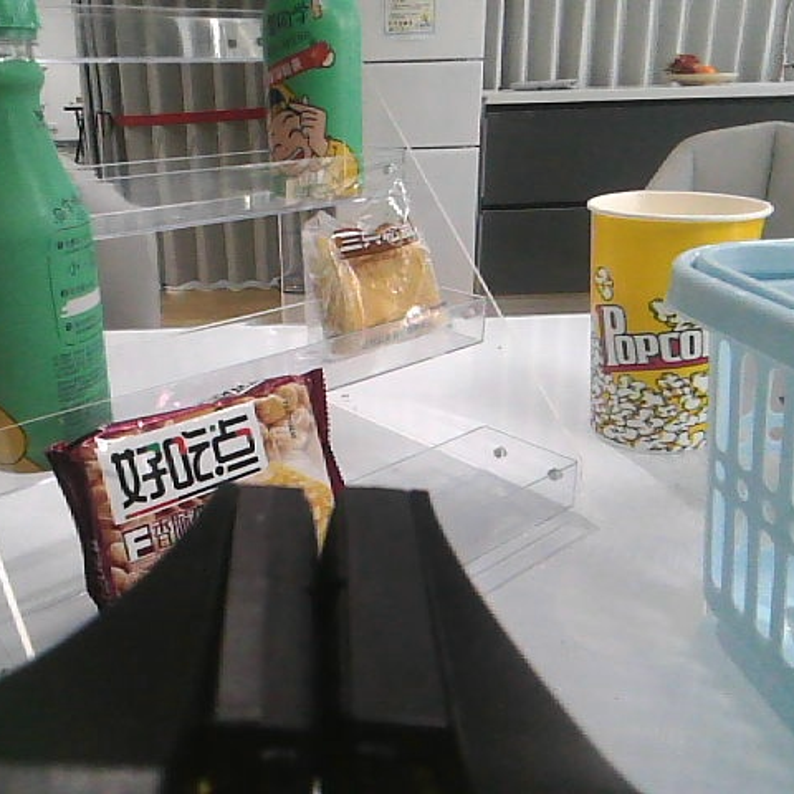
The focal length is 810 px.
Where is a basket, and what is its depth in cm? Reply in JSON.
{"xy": [773, 301], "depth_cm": 30.1}
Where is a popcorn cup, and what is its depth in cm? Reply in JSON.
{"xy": [647, 351], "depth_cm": 57.5}
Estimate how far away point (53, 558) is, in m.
0.495
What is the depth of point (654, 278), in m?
0.554
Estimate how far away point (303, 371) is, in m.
0.448
